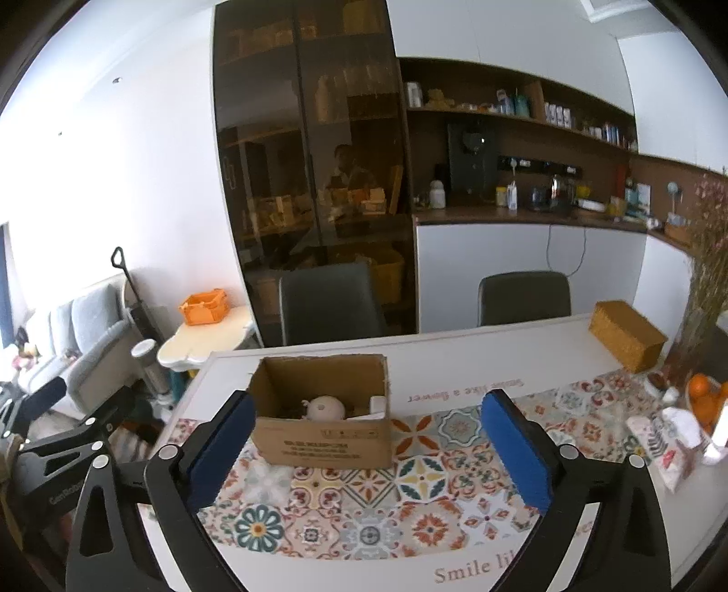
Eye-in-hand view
Estimate depth: pixel (465, 197). [m] Leave out the unit. 1.35
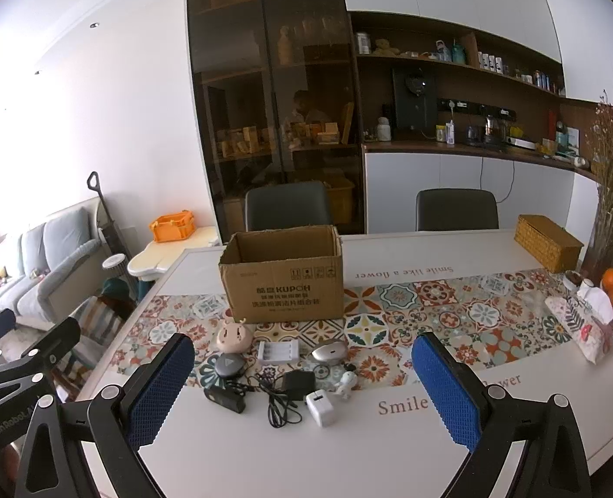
Estimate depth: pixel (176, 377). [m] Leave out the unit. 0.09
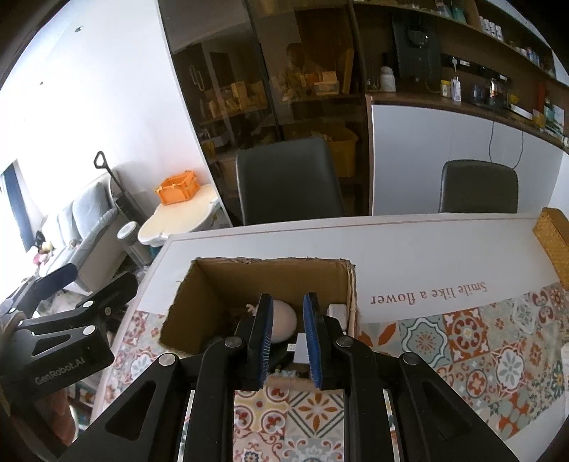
Estimate depth: pixel (435, 198). [m] Leave out the unit. 0.91
